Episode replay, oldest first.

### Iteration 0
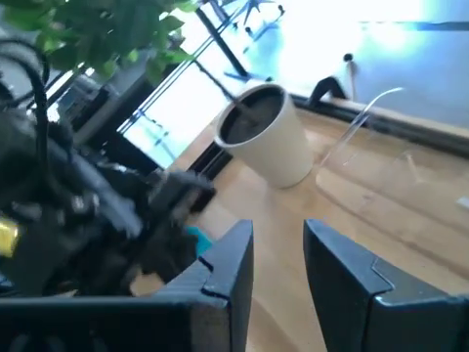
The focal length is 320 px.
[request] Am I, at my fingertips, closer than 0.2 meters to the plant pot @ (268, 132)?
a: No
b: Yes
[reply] a

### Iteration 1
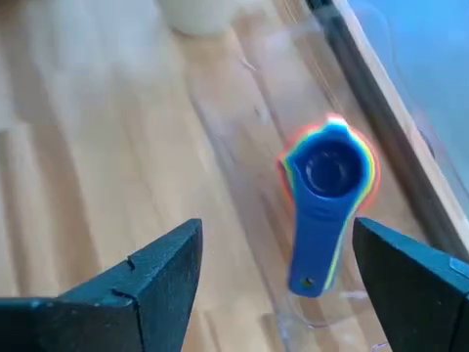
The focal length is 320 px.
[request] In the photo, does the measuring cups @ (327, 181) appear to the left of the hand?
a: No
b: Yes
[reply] a
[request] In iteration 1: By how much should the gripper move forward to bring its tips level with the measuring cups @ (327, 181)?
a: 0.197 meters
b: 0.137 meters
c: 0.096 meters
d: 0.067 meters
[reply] b
